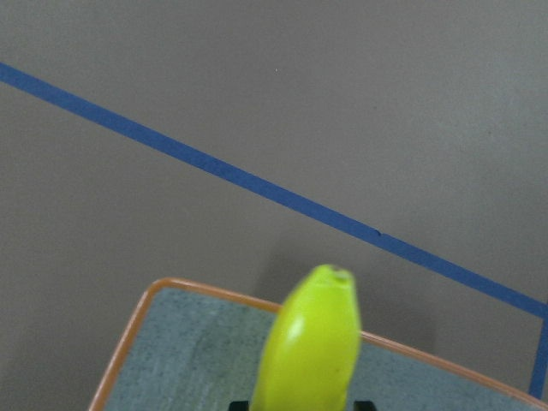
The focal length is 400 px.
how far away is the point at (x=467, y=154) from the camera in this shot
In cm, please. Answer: 27.5 centimeters
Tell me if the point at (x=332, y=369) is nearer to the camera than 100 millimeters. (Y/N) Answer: N
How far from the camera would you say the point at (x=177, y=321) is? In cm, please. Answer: 16.1 centimeters
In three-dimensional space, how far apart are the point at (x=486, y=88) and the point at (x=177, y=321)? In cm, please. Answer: 26.7 centimeters
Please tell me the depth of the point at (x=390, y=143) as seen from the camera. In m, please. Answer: 0.265 meters
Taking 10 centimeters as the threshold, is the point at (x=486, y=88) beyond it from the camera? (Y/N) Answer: Y
